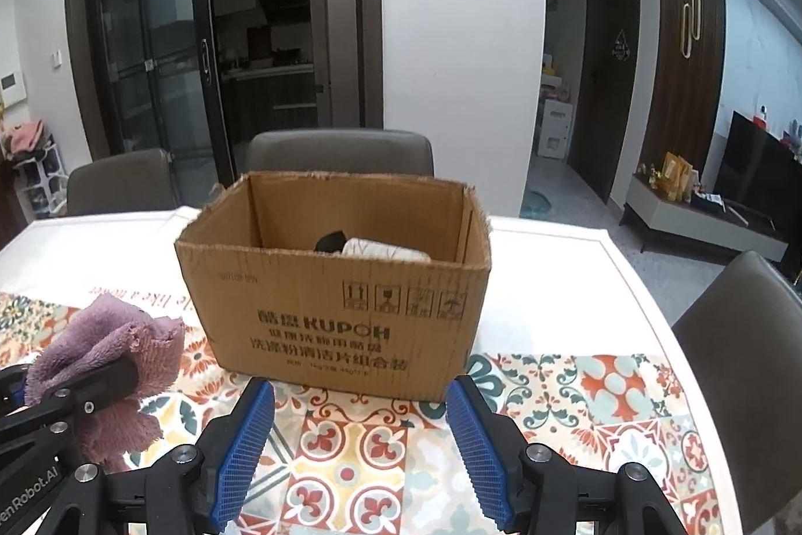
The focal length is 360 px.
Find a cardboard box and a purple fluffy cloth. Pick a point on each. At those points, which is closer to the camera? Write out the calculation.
Cardboard box: pixel (285, 311), depth ~ 26.2 cm
Purple fluffy cloth: pixel (111, 328), depth ~ 13.8 cm
Depths: 13.8 < 26.2
Closer to the camera: purple fluffy cloth
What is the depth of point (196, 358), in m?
0.354
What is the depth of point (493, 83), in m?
1.083
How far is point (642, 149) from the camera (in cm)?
169.3
